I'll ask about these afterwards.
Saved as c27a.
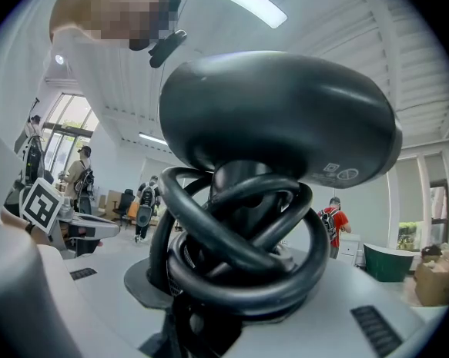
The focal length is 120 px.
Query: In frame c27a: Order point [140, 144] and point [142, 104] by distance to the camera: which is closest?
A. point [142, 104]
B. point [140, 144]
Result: A.
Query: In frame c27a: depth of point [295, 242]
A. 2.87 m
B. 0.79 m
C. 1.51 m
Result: A.
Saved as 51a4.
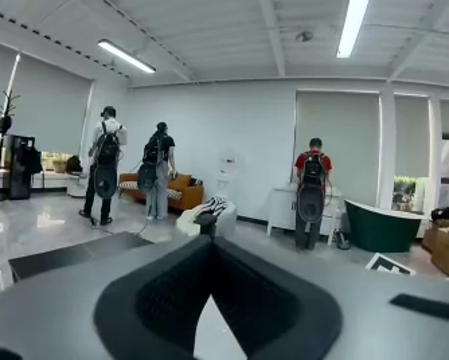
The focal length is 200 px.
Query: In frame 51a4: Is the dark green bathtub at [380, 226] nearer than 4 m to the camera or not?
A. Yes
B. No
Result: A.
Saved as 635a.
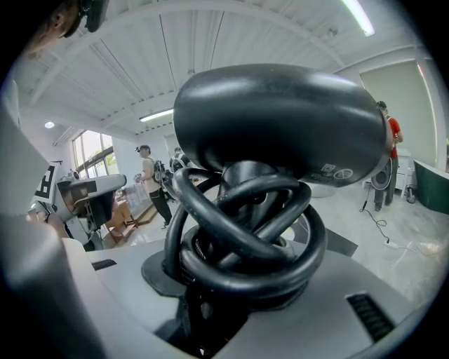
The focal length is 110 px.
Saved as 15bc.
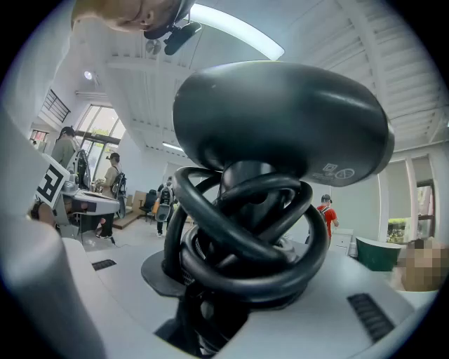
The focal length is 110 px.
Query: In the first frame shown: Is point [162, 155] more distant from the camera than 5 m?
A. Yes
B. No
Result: B.
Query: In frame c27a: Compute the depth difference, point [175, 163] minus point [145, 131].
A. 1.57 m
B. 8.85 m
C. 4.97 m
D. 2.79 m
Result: A.
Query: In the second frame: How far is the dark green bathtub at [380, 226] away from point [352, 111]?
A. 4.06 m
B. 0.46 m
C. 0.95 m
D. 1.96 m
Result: D.
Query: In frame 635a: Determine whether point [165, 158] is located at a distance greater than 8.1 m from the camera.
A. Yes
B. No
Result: B.
